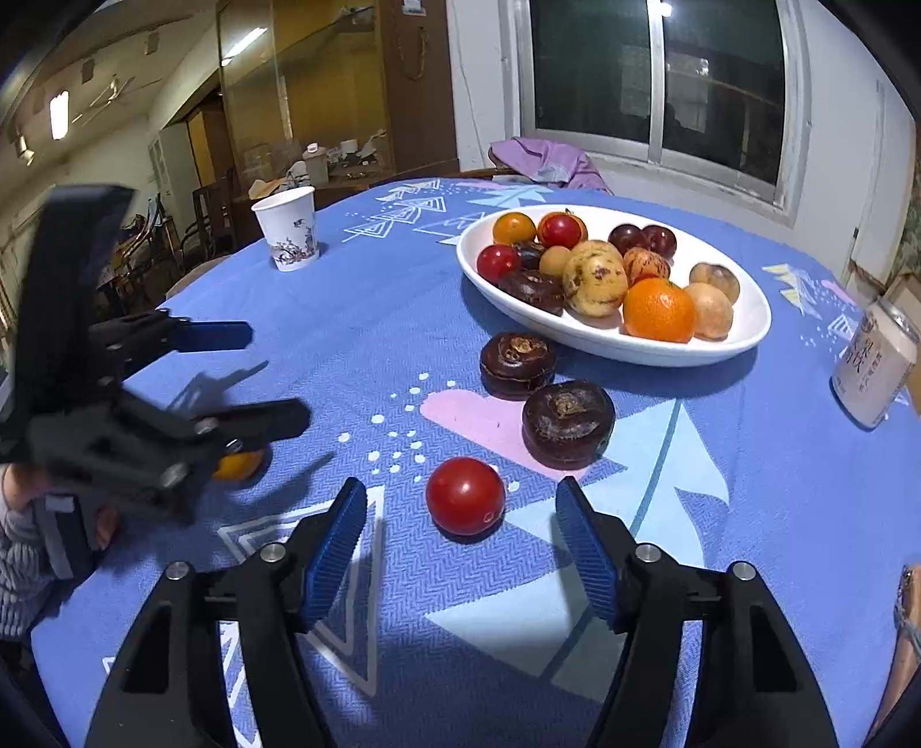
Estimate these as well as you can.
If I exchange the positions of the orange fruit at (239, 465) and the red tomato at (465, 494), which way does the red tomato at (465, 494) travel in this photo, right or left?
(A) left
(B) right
(A)
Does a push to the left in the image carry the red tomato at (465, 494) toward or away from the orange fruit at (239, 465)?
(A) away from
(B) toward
(B)
